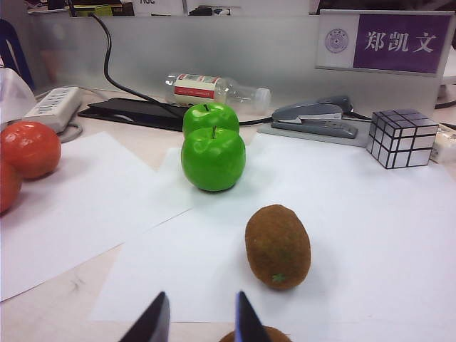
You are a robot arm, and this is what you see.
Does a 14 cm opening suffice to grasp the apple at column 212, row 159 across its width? Yes
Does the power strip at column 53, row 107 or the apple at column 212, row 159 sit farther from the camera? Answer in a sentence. Of the power strip at column 53, row 107 and the apple at column 212, row 159, the more distant from the viewpoint is the power strip.
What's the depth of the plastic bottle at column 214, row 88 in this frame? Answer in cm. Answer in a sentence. In this image, the depth of the plastic bottle at column 214, row 88 is roughly 59.5 cm.
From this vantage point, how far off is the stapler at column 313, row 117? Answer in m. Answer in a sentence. The stapler at column 313, row 117 appears at a camera distance of 0.515 m.
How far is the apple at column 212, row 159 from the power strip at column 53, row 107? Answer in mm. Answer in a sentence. The segment joining the apple at column 212, row 159 and the power strip at column 53, row 107 has a length of 383 mm.
